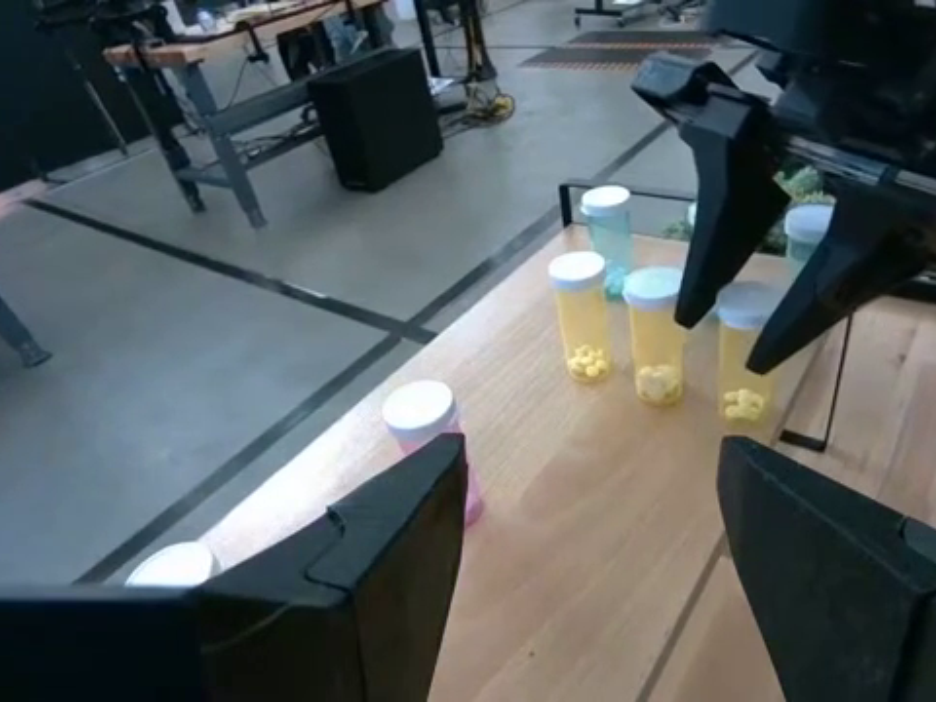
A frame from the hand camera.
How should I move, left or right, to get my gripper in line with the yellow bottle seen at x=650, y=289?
Relative to my fingers, the yellow bottle seen at x=650, y=289 is on my right.
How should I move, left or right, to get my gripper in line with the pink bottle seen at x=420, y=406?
Relative to my fingers, the pink bottle seen at x=420, y=406 is on my left.
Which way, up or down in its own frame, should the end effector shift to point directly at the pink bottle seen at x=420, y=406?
To aim directly at the pink bottle seen at x=420, y=406, the end effector must shift, in its own frame, down.
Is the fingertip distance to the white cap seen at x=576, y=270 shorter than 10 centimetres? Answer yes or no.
no
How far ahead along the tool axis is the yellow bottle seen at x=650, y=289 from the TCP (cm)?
Moving straight along its axis, the tool tip reaches the level of the yellow bottle seen at x=650, y=289 after 16.7 centimetres.
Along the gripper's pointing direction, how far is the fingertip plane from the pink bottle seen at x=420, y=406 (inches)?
Along where the gripper points, the separation between its tips and the pink bottle seen at x=420, y=406 is 4.4 inches.
